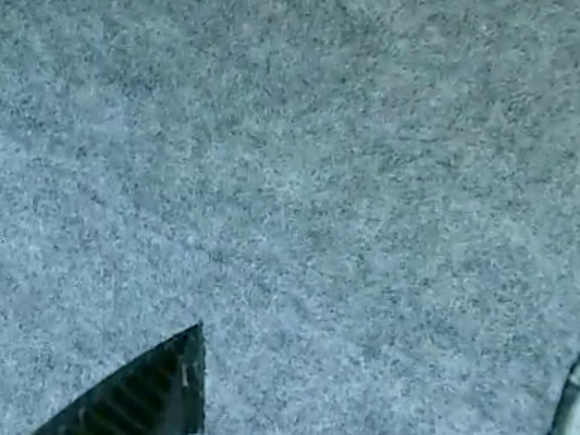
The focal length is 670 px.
the point at (136,133) depth from viewpoint = 212 mm
camera depth of the point at (84,248) = 210 mm
the point at (79,284) range from camera = 208 mm
camera depth of the point at (181,238) = 208 mm
distance the point at (136,133) to the point at (162,201) = 23 mm
the point at (514,220) z distance from camera = 199 mm
